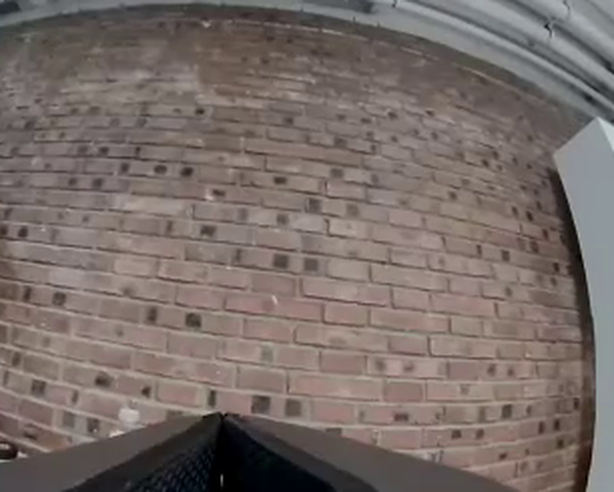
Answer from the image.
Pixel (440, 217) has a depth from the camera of 96.4 centimetres.
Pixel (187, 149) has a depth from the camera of 85.0 centimetres.
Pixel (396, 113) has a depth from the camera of 109.7 centimetres.
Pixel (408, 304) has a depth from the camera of 83.0 centimetres.
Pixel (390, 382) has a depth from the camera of 74.1 centimetres.
